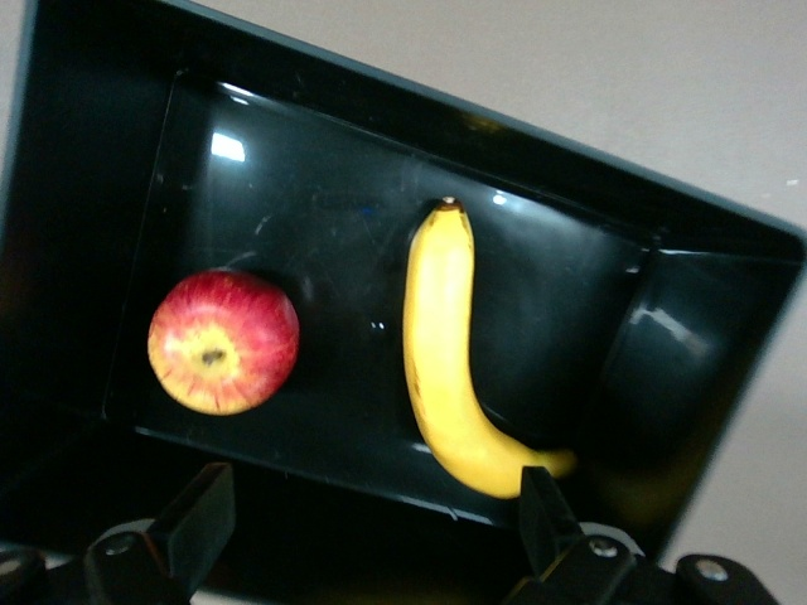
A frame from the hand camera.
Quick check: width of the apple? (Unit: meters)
0.071 metres
